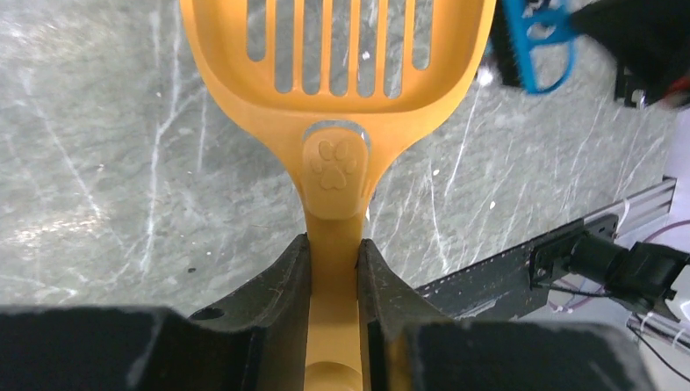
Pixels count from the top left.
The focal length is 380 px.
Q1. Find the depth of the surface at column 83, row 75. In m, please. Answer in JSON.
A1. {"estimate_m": 0.238}

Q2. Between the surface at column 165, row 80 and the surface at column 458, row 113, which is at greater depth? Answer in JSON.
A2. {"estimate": "surface at column 458, row 113"}

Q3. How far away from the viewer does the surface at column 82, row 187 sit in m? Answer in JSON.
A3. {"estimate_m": 0.255}

